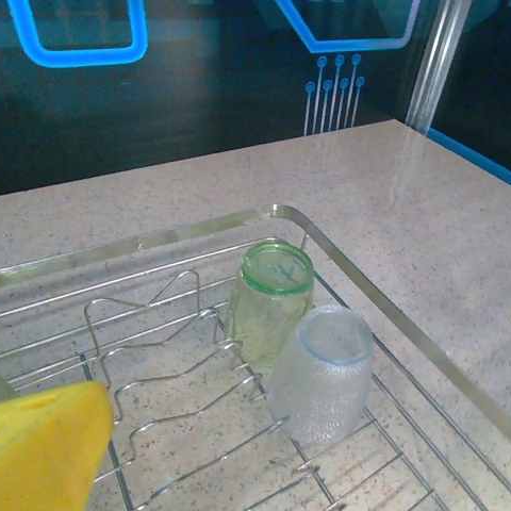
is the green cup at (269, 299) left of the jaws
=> Yes.
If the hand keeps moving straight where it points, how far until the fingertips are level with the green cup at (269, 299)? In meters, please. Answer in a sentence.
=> The approach depth from the fingertips to the green cup at (269, 299) is about 0.181 m.
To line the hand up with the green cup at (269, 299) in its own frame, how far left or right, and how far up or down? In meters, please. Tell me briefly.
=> You'd move 0.033 m to the left and 0.090 m down.
